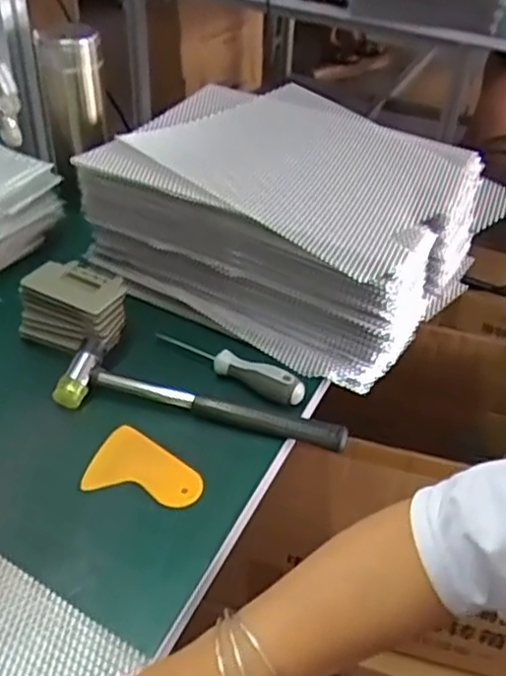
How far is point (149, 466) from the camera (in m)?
0.544
